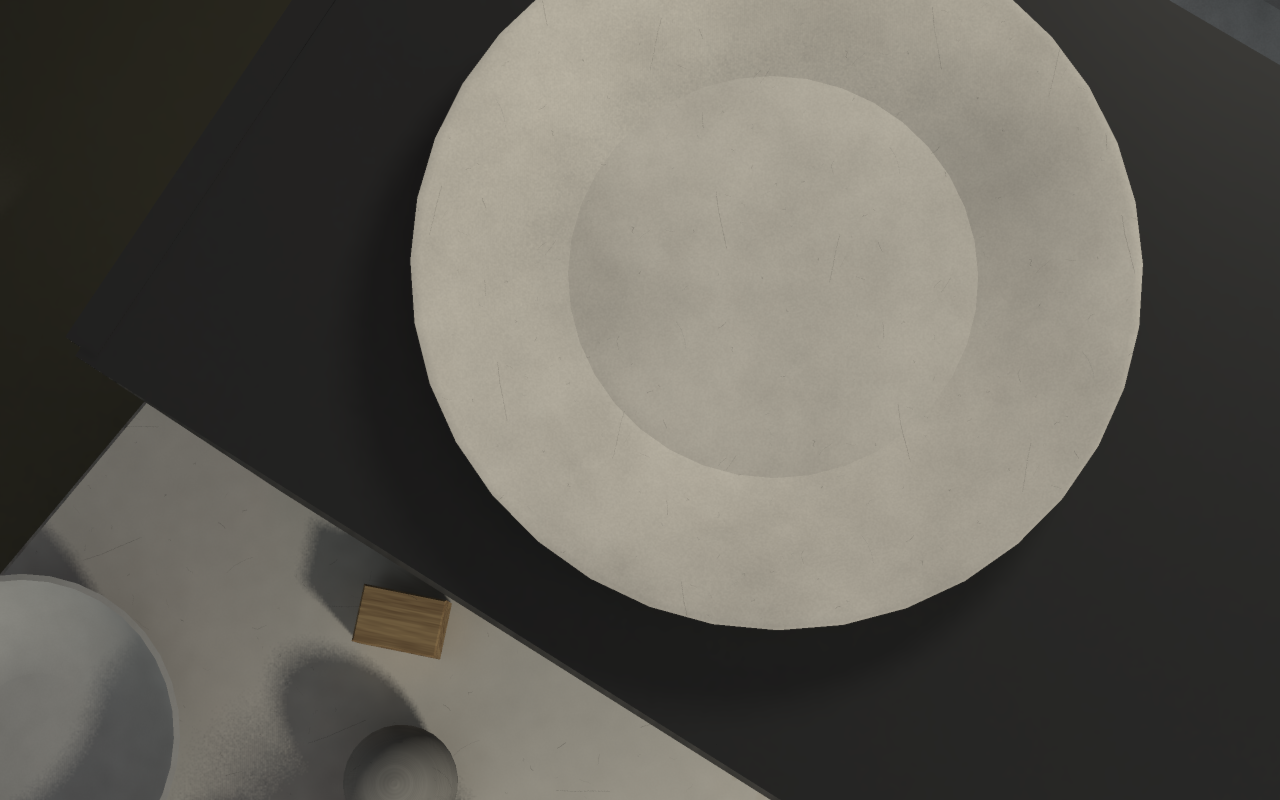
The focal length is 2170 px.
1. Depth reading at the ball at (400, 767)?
1.052 metres
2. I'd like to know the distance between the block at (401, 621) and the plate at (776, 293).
0.428 metres
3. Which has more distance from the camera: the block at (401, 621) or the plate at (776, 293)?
The block
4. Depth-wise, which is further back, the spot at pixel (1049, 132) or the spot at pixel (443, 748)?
The spot at pixel (443, 748)
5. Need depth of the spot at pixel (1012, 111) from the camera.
0.719 metres
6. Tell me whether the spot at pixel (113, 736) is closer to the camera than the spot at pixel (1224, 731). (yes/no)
No
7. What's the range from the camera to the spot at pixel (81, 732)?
1.106 metres
